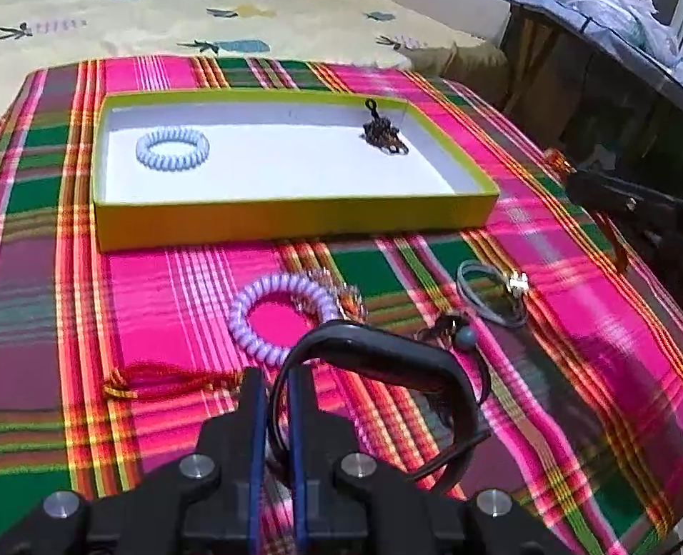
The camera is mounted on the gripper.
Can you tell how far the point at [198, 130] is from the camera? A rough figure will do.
Roughly 0.33 meters
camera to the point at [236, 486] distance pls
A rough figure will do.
Roughly 0.07 meters
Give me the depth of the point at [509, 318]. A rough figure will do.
Roughly 0.27 meters
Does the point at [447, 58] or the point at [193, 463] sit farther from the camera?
The point at [447, 58]
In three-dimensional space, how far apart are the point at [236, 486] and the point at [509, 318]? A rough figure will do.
Roughly 0.24 meters
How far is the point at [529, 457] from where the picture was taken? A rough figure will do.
Roughly 0.20 meters
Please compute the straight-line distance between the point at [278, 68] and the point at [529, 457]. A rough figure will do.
Roughly 0.46 meters
